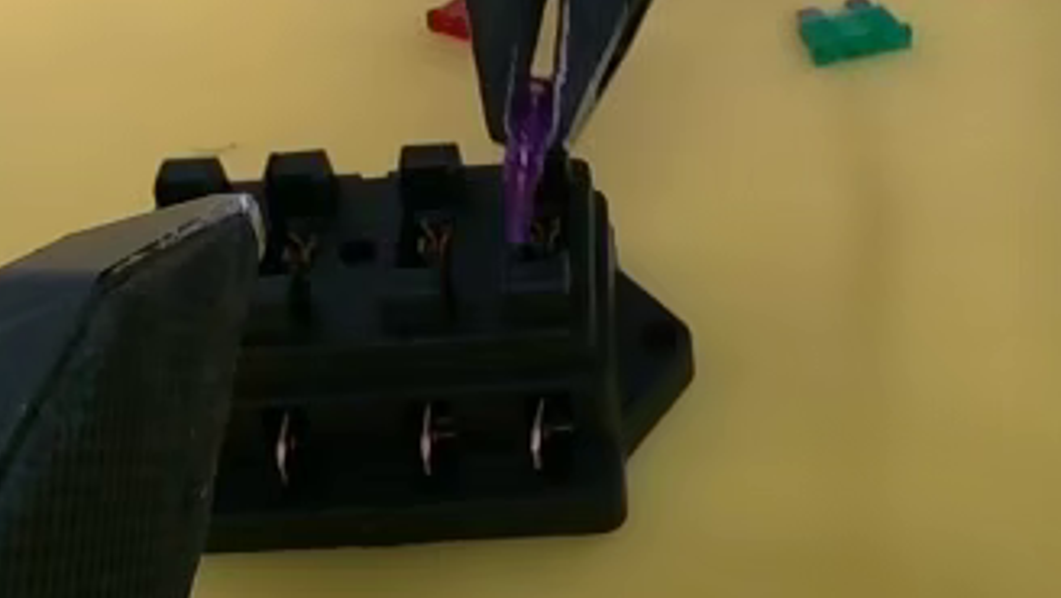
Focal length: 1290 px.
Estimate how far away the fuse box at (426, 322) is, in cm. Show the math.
Physical size ≈ 5.0 cm
Edges: (416, 148), (440, 542)
Apparent size = √((440 - 416)² + (542 - 148)²) = 395 px
Distance = focal length × physical size / apparent size = 1290 × 5.0 / 395 = 16.3 cm
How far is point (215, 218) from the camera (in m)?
0.10
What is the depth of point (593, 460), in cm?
15.7
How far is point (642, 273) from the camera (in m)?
0.19
